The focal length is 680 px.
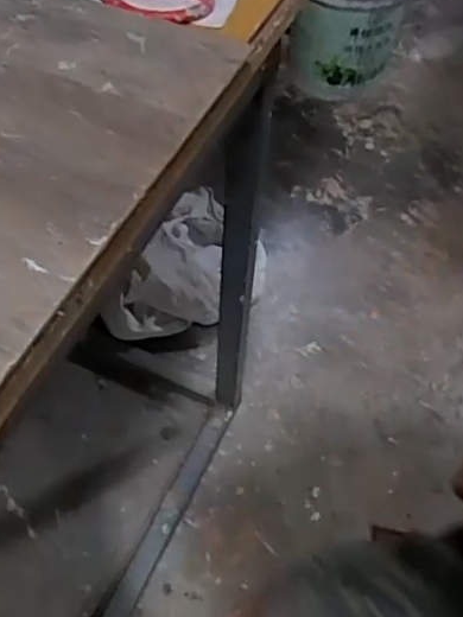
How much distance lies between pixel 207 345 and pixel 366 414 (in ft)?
1.099

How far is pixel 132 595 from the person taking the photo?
3.543 ft

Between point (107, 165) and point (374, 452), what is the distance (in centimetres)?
89.7

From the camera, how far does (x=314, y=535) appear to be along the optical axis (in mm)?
1153

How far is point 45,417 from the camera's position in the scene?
1.224m

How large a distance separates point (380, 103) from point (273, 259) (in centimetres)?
59.1

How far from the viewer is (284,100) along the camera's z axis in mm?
1774

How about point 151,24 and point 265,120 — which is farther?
point 265,120

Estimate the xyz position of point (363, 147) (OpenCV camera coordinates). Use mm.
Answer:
(330, -402, 1686)

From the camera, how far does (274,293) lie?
1.429m

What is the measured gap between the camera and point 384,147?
5.524 ft

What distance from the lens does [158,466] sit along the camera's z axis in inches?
47.60

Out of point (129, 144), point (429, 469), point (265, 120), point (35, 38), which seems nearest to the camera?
point (129, 144)

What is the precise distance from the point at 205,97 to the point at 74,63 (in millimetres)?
107

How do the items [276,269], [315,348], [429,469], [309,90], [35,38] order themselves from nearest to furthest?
[35,38] → [429,469] → [315,348] → [276,269] → [309,90]

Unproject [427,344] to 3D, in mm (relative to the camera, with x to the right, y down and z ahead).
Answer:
(392, 71, 1366)

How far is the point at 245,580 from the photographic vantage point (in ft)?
3.643

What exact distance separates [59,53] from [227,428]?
2.834 ft

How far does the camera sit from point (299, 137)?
67.06 inches

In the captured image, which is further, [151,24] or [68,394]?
[68,394]

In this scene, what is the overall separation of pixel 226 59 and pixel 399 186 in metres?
1.209

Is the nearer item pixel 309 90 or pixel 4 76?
pixel 4 76

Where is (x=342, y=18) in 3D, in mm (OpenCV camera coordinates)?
(258, -676, 1560)
